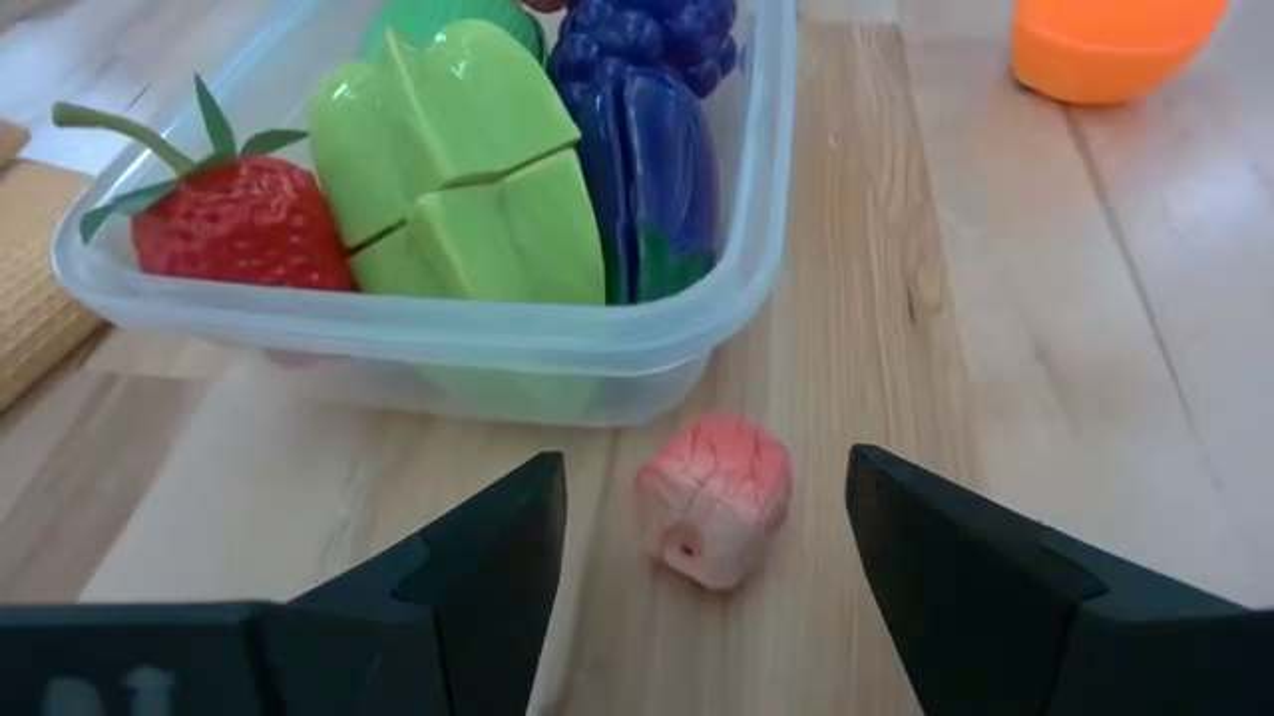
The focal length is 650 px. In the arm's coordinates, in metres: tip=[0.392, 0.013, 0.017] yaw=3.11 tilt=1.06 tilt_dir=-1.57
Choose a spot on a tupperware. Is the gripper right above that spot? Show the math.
Tupperware: at (470, 358)
Spot straight below the gripper: (703, 477)
Error right in the image: about -0.035 m
Error up in the image: about 0.007 m
Image right, in the arm's axes = (cos(yaw), sin(yaw)) = (cos(3.11), sin(3.11)) = (-1.000, 0.032)
Image up, in the arm's axes = (-sin(yaw), cos(yaw)) = (-0.032, -1.000)
Move = error right * image right + error up * image up = -0.035 * (-1.000, 0.032) + 0.007 * (-0.032, -1.000) = (0.035, -0.008) m
Goal = tip + move = (0.392, 0.013) + (0.035, -0.008) = (0.427, 0.005) m
Distance to move = sqrt(0.035^2 + (-0.008)^2) = 0.036 m
Lined up (within 0.02 m)? 0.036 >= 0.02, so no
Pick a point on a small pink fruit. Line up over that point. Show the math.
Small pink fruit: at (713, 484)
Spot straight below the gripper: (703, 477)
Error right in the image: about 0.001 m
Error up in the image: about -0.002 m
Image right, in the arm's axes = (cos(yaw), sin(yaw)) = (cos(3.11), sin(3.11)) = (-1.000, 0.032)
Image up, in the arm's axes = (-sin(yaw), cos(yaw)) = (-0.032, -1.000)
Move = error right * image right + error up * image up = 0.001 * (-1.000, 0.032) + (-0.002) * (-0.032, -1.000) = (-0.001, 0.002) m
Goal = tip + move = (0.392, 0.013) + (-0.001, 0.002) = (0.391, 0.015) m
Distance to move = sqrt((-0.001)^2 + 0.002^2) = 0.002 m
Lined up before moving (within 0.02 m)? 0.002 < 0.02, so yes
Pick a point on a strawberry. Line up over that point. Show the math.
Strawberry: at (231, 225)
Spot straight below the gripper: (703, 477)
Error right in the image: about -0.076 m
Error up in the image: about 0.028 m
Image right, in the arm's axes = (cos(yaw), sin(yaw)) = (cos(3.11), sin(3.11)) = (-1.000, 0.032)
Image up, in the arm's axes = (-sin(yaw), cos(yaw)) = (-0.032, -1.000)
Move = error right * image right + error up * image up = -0.076 * (-1.000, 0.032) + 0.028 * (-0.032, -1.000) = (0.075, -0.030) m
Goal = tip + move = (0.392, 0.013) + (0.075, -0.030) = (0.467, -0.017) m
Distance to move = sqrt(0.075^2 + (-0.030)^2) = 0.081 m
Lined up before moving (within 0.02 m)? 0.081 >= 0.02, so no
